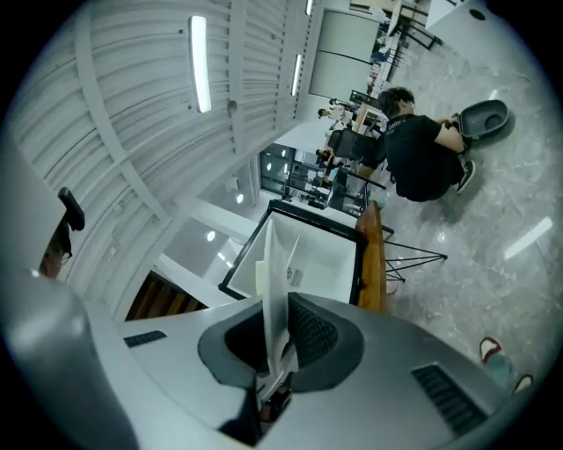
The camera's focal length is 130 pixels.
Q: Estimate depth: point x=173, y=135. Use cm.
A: 173.3 cm.
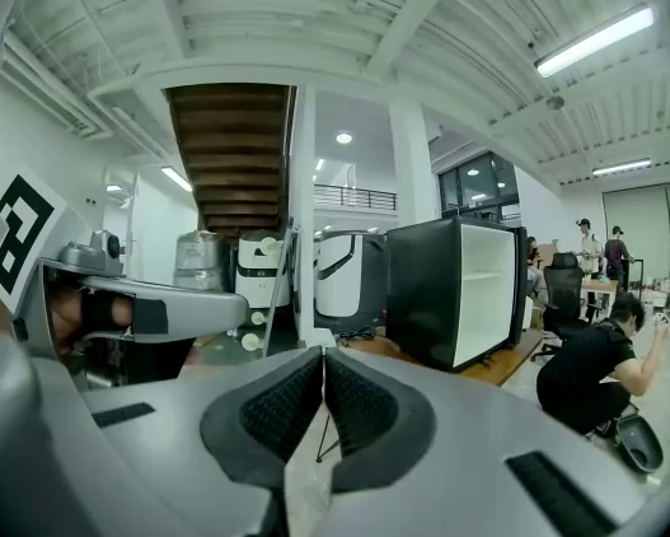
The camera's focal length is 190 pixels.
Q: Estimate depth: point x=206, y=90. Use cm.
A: 176.4 cm.
